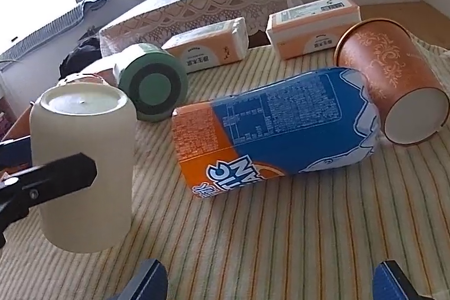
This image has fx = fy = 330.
Pushing the green canister to the patterned orange paper cup moves it, in depth from the camera, closer
The horizontal direction the patterned orange paper cup must move in the image to reach the green canister is left.
Measured against the green canister, the orange-and-blue snack bag at (312, 121) falls to the right in the image.
The depth of the green canister relative to the orange-and-blue snack bag at (312, 121), from the camera's perspective: farther.
